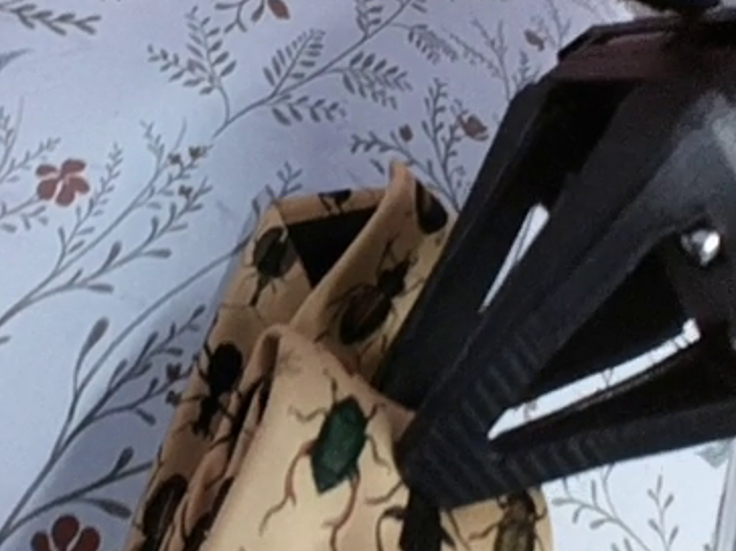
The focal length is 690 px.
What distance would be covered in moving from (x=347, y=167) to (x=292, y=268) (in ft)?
0.151

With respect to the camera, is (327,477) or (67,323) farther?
(67,323)

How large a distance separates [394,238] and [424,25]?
12.1cm

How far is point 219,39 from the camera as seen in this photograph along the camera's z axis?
201 millimetres

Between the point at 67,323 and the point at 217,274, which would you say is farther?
the point at 217,274

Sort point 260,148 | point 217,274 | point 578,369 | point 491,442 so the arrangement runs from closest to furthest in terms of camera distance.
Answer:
point 491,442 → point 578,369 → point 217,274 → point 260,148

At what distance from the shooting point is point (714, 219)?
0.094 metres

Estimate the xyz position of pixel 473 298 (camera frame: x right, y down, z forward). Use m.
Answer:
(0.022, 0.005, 0.145)

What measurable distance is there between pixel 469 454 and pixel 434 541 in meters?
0.016

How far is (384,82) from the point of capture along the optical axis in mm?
228

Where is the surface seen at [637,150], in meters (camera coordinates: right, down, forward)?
(0.040, -0.019, 0.097)

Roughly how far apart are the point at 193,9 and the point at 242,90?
0.113ft

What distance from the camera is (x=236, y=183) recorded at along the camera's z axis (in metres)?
0.182

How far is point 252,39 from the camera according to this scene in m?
0.208

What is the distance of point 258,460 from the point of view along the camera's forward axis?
103mm

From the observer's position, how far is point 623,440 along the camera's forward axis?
4.44 inches

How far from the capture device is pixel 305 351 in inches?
4.81

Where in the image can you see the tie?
[321,473]
